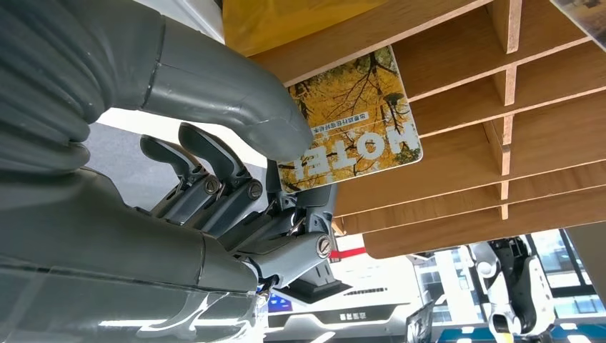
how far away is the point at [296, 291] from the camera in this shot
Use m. 1.351 m
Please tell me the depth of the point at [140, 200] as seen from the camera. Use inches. 122.6 in
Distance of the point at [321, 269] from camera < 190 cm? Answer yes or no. yes
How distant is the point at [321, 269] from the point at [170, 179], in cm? 171.1 cm
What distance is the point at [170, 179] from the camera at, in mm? 2659 mm
